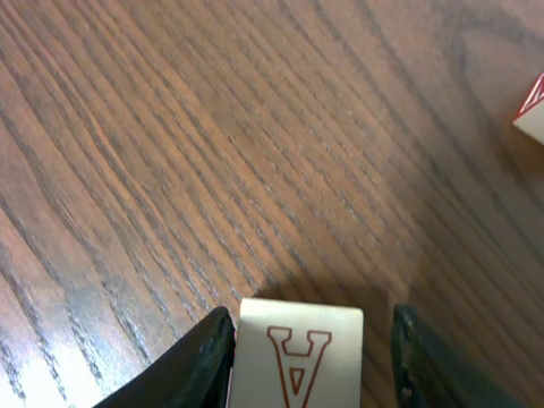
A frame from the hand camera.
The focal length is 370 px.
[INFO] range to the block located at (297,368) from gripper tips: 1.4 centimetres
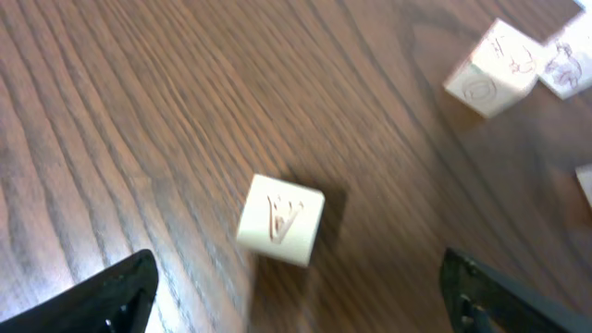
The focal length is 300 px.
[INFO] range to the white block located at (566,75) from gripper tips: 18.6 centimetres
